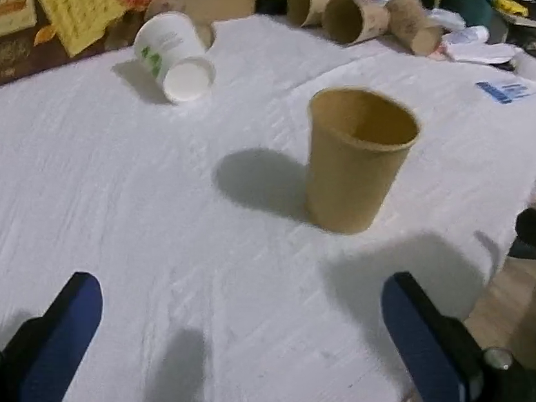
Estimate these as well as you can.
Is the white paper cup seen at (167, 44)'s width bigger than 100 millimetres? No
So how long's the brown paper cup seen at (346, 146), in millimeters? Approximately 98 millimetres
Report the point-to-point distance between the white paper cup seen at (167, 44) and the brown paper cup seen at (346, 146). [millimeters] Approximately 237 millimetres
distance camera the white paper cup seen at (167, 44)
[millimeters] Approximately 377 millimetres
